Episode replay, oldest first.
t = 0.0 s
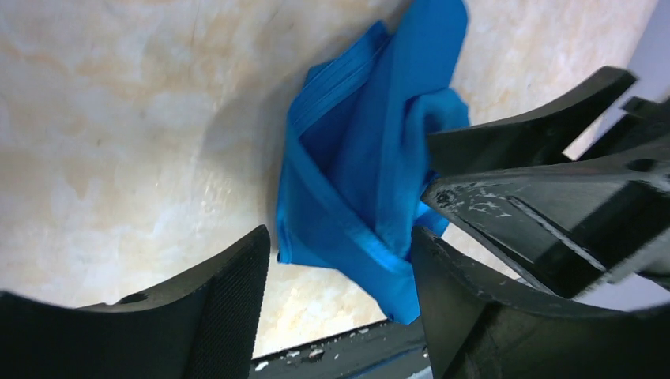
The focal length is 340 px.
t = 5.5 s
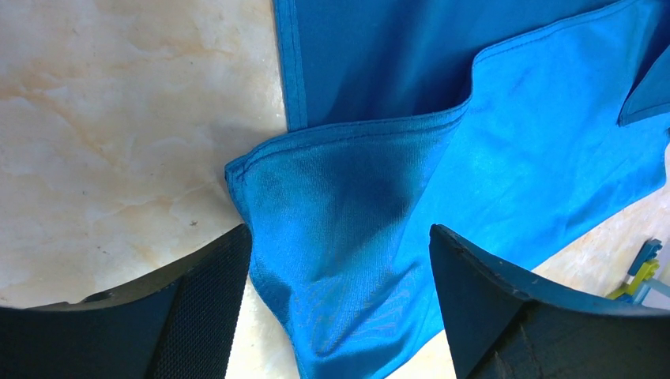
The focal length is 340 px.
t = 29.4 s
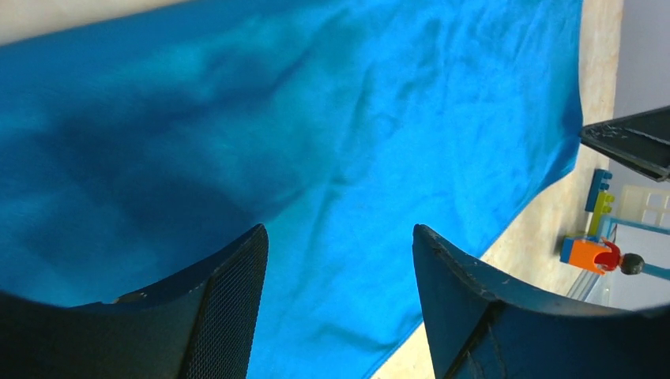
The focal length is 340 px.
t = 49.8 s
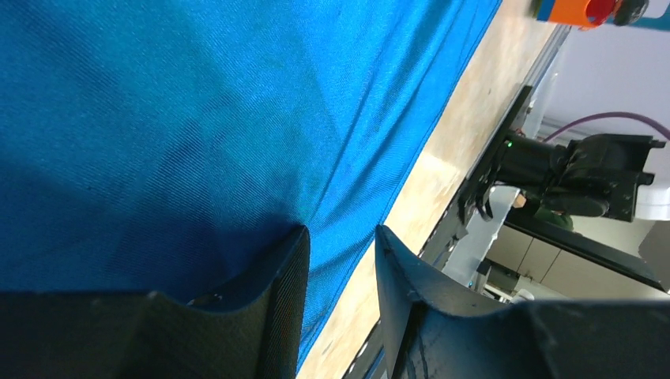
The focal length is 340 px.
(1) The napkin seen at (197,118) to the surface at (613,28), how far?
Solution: 67.9 cm.
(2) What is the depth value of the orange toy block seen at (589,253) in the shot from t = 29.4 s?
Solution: 41.3 cm.
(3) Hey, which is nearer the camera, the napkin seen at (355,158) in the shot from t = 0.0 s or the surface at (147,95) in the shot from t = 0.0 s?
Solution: The surface at (147,95) in the shot from t = 0.0 s.
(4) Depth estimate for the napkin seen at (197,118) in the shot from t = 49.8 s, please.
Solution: 9.3 cm.
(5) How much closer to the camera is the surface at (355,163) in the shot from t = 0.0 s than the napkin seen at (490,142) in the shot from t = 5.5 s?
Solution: 3.2 cm.
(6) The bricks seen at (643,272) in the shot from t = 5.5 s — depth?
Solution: 55.4 cm.
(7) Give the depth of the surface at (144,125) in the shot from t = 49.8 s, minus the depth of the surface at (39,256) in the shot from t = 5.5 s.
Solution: -3.8 cm.
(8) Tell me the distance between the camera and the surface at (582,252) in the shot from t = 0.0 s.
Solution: 14.3 cm.
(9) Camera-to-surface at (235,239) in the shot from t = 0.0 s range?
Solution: 22.1 cm.
